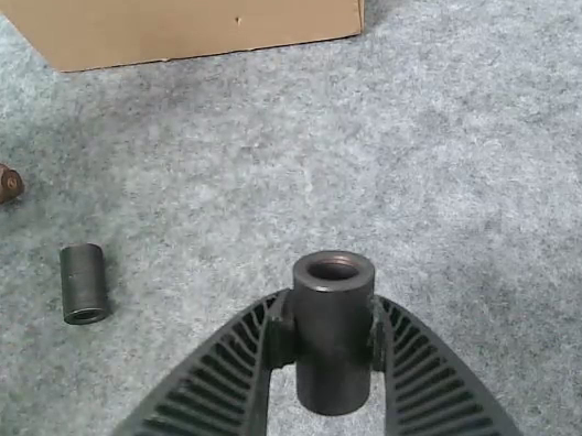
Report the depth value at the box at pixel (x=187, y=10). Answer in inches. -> approx. 10.4 in
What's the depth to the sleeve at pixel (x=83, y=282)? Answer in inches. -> approx. 8.9 in
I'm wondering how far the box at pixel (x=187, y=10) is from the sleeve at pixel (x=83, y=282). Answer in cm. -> approx. 14.7 cm
